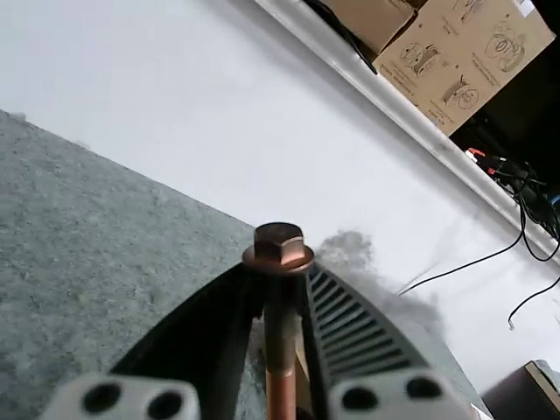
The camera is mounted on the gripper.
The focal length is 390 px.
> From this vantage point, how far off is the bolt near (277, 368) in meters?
Its depth is about 0.130 m.
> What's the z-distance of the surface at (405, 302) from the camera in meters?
It's about 0.843 m away.
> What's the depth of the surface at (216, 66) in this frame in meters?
Around 0.493 m.
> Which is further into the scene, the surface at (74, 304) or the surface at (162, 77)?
The farther one is the surface at (162, 77).
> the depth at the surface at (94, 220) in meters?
Looks like 0.386 m.
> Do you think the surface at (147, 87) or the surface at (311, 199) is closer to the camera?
The surface at (147, 87) is closest.
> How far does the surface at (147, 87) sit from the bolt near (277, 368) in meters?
Close to 0.434 m.
